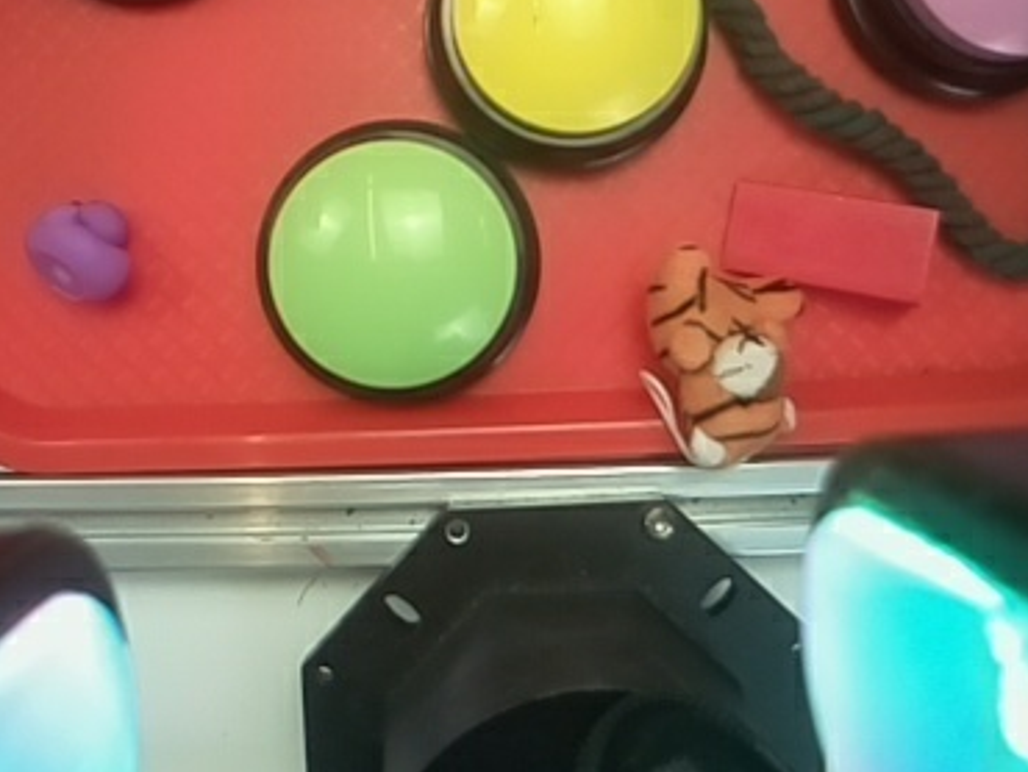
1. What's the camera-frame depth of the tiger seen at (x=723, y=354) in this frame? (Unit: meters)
0.257 m.
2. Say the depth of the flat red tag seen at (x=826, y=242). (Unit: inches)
11.2 in.
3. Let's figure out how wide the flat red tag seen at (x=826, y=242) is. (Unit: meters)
0.030 m.
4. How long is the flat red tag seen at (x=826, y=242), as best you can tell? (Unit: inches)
2.4 in.
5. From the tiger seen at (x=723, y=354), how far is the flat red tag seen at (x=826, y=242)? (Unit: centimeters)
5.7 cm.
